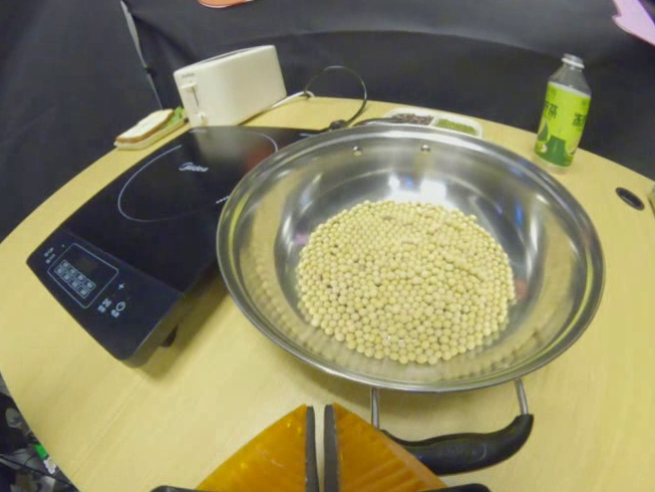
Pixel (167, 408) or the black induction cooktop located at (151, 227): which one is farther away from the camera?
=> the black induction cooktop located at (151, 227)
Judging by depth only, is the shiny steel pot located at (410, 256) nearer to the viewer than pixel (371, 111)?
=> yes
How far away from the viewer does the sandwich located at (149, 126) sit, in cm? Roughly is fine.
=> 58 centimetres
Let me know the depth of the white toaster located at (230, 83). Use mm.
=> 503 millimetres
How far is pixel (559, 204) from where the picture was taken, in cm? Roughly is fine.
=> 23 centimetres
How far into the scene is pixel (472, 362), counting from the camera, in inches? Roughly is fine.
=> 7 inches
